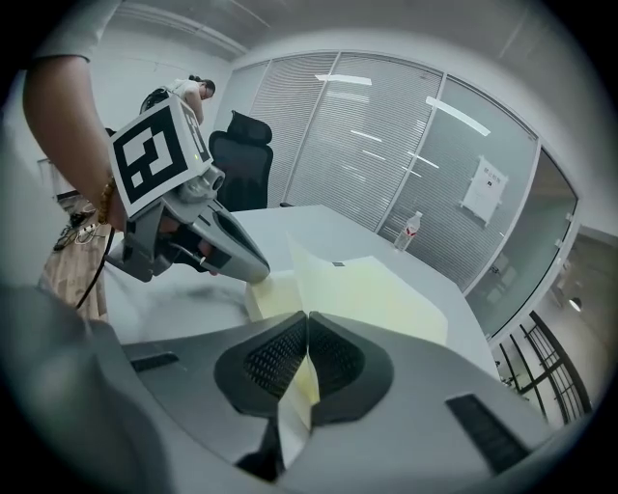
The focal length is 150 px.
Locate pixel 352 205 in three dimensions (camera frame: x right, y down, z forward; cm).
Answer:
(39.2, -35.4, 130.2)

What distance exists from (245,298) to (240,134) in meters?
0.90

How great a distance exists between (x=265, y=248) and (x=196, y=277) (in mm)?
158

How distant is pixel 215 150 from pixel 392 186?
1.27 metres

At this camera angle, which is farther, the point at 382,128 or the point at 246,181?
the point at 382,128

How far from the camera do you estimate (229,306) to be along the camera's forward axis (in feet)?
0.59

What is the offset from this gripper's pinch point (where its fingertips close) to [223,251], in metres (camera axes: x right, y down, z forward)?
(-0.071, -0.046, 0.012)

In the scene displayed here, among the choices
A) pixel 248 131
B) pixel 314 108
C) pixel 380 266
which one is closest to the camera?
pixel 380 266

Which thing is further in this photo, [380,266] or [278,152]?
[278,152]

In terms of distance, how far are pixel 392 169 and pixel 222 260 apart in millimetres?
1359

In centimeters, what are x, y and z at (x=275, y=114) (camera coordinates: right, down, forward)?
(-42.0, -154.5, 138.4)

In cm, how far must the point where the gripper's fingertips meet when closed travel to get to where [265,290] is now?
7.7

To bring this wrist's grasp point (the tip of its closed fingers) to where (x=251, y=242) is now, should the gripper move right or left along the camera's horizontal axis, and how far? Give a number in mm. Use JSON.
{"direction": "left", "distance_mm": 63}

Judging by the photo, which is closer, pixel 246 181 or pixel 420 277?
pixel 420 277

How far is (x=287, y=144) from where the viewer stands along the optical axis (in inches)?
56.52

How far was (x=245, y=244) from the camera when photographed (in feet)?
0.52

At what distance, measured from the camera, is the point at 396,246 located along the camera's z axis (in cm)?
69.1

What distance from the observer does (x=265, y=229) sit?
1.324 ft

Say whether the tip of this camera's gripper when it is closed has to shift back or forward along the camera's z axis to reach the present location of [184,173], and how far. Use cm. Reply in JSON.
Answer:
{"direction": "back", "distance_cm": 3.6}

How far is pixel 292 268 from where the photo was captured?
299 millimetres

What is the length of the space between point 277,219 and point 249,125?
0.68 metres

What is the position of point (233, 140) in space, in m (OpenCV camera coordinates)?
(-0.428, -0.568, 0.651)

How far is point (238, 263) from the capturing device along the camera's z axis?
13.3cm

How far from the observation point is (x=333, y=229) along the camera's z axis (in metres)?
0.60

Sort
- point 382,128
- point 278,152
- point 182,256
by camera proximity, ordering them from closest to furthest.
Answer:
point 182,256
point 382,128
point 278,152

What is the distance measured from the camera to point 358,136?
1096mm

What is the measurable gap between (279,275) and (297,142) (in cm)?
163.1
